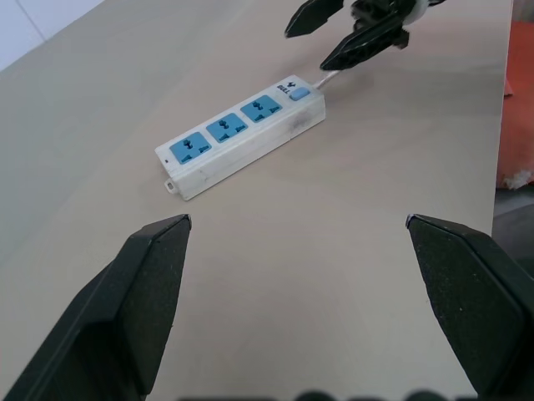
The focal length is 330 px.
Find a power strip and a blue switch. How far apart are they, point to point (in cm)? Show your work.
Power strip: at (203, 156), depth ~ 30.5 cm
Blue switch: at (301, 92), depth ~ 33.9 cm
Gap across the image ~ 11.8 cm
Depth gap = 33.9 - 30.5 = 3.4 cm
Total distance = sqrt(gap across the image**2 + depth gap**2) = sqrt(11.8**2 + 3.4**2) = 12.3 cm
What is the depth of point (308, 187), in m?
0.300
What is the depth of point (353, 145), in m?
0.321
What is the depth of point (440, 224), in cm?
8.7
